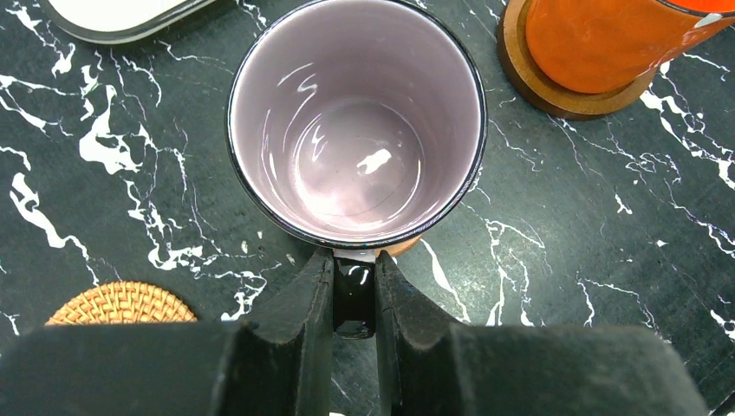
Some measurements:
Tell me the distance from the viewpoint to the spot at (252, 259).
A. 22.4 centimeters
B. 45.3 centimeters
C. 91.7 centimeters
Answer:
A
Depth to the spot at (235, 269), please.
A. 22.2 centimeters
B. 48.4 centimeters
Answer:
A
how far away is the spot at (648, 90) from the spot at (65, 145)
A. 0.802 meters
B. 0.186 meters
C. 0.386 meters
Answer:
C
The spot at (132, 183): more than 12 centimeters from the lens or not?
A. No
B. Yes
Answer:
B
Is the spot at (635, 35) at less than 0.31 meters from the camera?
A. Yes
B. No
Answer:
A
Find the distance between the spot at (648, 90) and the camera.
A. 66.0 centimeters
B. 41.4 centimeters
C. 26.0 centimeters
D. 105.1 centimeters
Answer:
C
